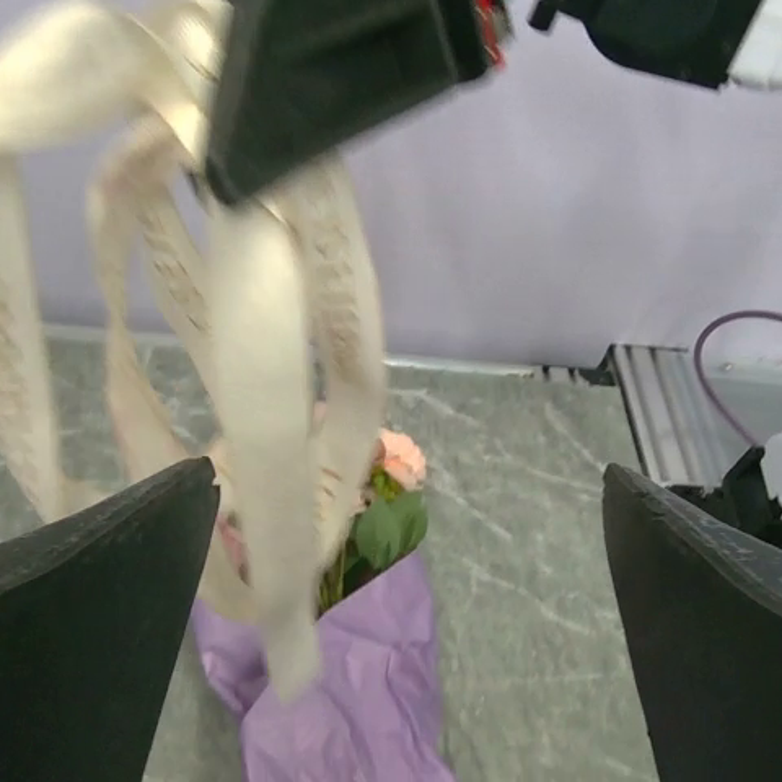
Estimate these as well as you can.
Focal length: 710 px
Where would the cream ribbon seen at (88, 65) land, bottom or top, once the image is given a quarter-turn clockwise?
top

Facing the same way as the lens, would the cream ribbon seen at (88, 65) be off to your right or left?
left

